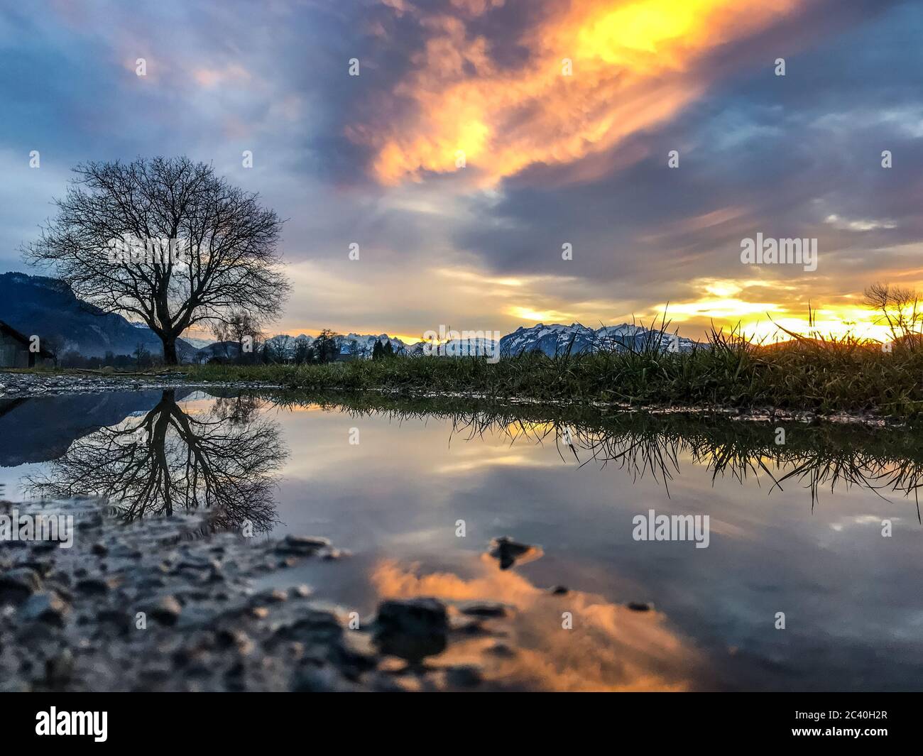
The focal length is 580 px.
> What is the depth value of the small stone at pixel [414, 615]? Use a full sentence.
The scene depth at the small stone at pixel [414, 615] is 257 mm.
